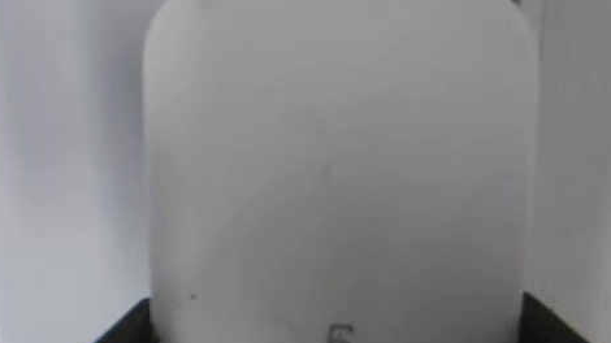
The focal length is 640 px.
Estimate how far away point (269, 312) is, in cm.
9.9
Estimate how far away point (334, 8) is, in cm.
9.3
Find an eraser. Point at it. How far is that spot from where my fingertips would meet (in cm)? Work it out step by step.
Where the fingertips would meet: pixel (333, 337), depth ≈ 12.1 cm
Eraser: pixel (337, 254), depth ≈ 9.7 cm
Forward = object depth - fingertip depth = 9.7 - 12.1 = -2.4 cm
Right of the fingertips ≈ 0.1 cm
Down from the fingertips ≈ -1.8 cm
Straight-line distance = sqrt(forward^2 + right^2 + down^2) = sqrt((-2.4)^2 + 0.1^2 + (-1.8)^2) = 3.0 cm
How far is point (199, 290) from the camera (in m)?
0.099
